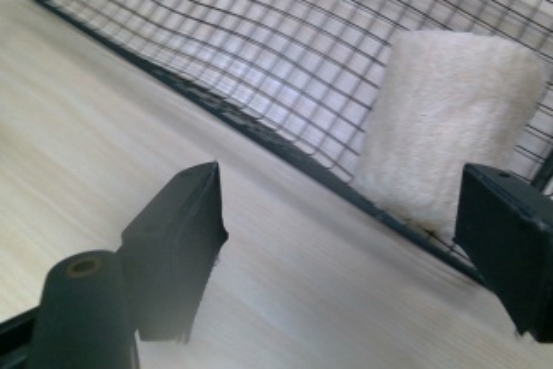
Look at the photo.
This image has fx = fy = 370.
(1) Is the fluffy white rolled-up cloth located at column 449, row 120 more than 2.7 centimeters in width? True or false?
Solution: true
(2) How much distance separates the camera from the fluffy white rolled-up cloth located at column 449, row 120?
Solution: 14.3 centimeters
